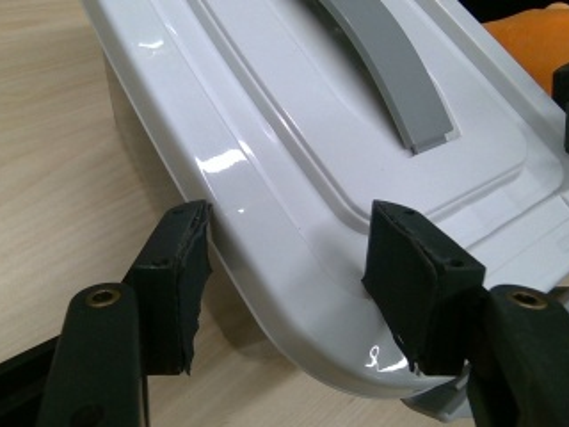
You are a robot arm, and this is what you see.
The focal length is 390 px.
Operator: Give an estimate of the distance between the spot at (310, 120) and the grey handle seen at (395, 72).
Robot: About 1.6 inches.
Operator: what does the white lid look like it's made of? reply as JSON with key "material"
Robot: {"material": "plastic"}
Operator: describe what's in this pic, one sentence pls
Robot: A black gripper is at the corner of a glossy white lidded box with a grey handle, sitting on a light wood-grain surface, with something orange at the top right.
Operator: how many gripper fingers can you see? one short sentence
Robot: Two gripper fingers are visible.
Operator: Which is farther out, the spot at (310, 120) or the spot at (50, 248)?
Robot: The spot at (50, 248).
